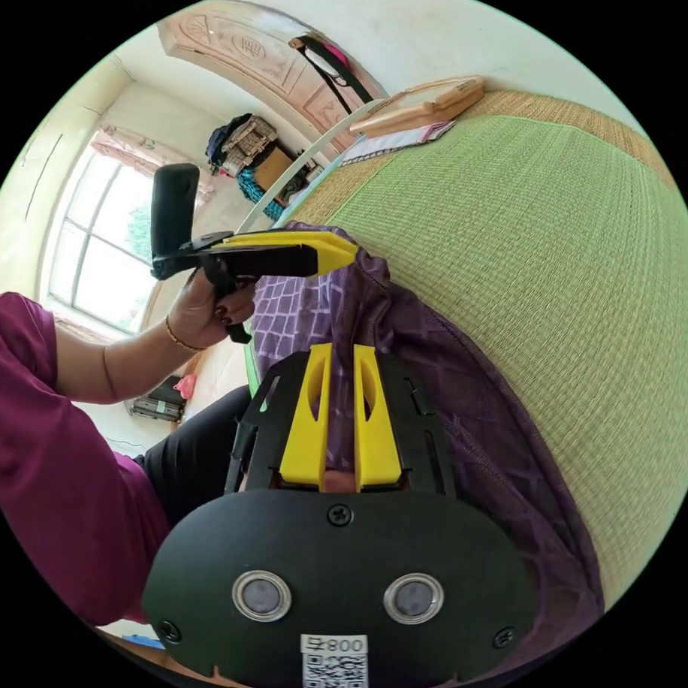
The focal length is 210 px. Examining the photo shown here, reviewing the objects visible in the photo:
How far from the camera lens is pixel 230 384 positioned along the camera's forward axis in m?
2.163

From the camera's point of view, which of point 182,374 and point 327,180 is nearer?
point 327,180

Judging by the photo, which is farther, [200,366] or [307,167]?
[200,366]

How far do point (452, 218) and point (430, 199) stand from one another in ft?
0.249

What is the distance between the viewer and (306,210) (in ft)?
2.098

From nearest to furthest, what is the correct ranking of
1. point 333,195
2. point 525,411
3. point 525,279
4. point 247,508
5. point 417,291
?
point 247,508 < point 525,411 < point 525,279 < point 417,291 < point 333,195

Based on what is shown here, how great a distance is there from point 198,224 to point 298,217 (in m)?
2.953

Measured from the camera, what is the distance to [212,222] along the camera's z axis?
249.2 cm

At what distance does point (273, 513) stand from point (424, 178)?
0.505 meters

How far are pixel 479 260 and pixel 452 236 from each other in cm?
6.1

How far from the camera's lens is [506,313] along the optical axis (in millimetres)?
179

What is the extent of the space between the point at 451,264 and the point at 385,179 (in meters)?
0.342

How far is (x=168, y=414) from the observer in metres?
3.083

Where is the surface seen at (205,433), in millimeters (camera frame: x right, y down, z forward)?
(-306, 194, 382)

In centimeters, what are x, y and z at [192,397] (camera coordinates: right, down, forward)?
(-263.4, 90.6, 305.6)

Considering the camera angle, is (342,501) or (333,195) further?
(333,195)

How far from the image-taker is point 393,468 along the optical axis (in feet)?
0.199

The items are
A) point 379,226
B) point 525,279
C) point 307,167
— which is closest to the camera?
point 525,279

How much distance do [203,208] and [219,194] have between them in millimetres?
306

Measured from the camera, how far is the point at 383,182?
0.413m

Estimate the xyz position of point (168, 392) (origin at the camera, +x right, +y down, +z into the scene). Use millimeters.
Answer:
(-3255, 861, 3065)

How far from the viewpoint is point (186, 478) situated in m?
0.318

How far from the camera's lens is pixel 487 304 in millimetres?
196
